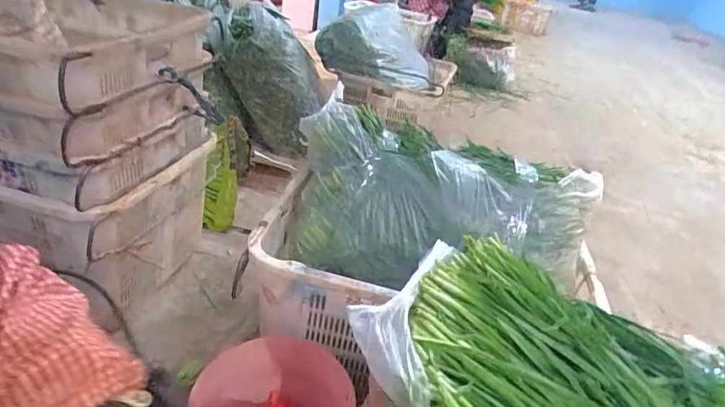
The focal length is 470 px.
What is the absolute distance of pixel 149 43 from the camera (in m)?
0.980

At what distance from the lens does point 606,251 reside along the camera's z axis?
5.515 feet

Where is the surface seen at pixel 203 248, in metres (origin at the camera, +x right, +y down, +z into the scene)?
(-0.482, 0.137, 1.422)

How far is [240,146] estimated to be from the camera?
1692 millimetres

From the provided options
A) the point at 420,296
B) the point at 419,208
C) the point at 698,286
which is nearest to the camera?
the point at 420,296

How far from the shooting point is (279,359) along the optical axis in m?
0.963

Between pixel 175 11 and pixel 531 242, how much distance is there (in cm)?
95.8

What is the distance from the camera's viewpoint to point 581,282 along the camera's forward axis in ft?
3.156

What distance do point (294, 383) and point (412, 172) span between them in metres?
0.503

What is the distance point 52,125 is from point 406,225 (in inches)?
25.87

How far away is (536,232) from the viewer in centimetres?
94.8

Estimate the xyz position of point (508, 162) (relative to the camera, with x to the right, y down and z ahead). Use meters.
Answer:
(0.324, -0.090, 1.036)

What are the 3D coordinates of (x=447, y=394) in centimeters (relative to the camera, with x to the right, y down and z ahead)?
(8.3, 18.7, 45.9)

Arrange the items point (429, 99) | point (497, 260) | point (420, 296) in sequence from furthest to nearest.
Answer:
point (429, 99) → point (497, 260) → point (420, 296)

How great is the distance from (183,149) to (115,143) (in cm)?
23.3

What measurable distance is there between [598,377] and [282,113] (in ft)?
5.373

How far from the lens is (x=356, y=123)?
1.005 meters

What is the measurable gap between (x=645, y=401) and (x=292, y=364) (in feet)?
2.092

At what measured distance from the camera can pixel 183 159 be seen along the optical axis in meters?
1.086

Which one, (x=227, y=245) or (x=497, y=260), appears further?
(x=227, y=245)

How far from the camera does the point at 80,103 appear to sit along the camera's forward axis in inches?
31.00

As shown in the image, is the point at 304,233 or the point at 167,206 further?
the point at 167,206

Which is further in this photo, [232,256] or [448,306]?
[232,256]
